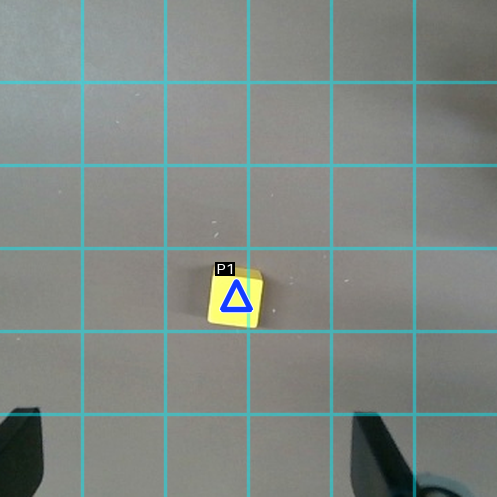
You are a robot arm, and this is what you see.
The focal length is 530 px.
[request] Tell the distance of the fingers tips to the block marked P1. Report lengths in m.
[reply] 0.362 meters.
